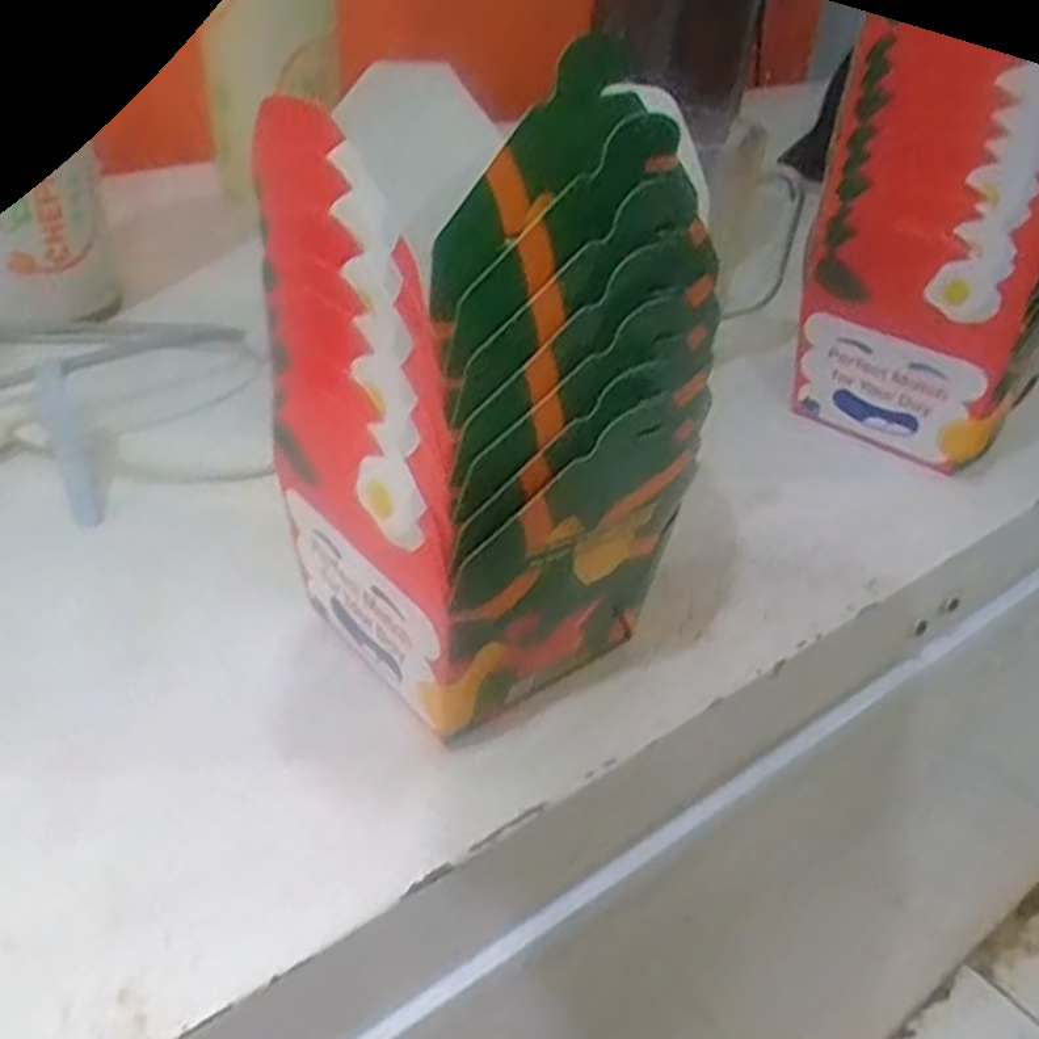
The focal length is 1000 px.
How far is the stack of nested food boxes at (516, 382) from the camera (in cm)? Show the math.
Endpoints: (440, 61), (440, 737)
True size ≈ 21.2 cm
Size in the image = 737 − 61 = 676 px
Depth = focal length × true size ÷ size in the image = 1000 × 21.2 ÷ 676 = 31.4 cm
